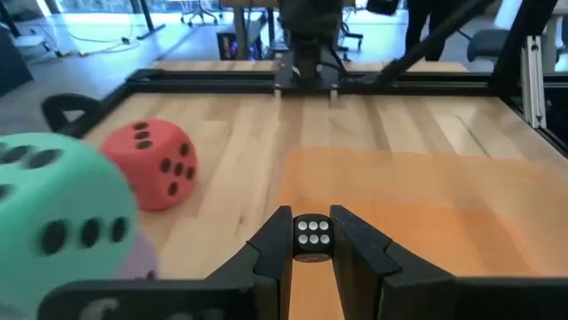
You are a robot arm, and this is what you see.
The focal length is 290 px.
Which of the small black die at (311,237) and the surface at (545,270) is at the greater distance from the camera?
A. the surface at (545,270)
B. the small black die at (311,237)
A
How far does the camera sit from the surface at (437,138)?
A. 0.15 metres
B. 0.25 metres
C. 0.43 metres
C
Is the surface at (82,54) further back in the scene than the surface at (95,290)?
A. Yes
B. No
A
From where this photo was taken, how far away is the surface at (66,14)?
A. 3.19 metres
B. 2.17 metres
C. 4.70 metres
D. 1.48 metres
C
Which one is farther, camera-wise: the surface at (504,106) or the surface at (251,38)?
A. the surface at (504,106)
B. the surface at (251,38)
B
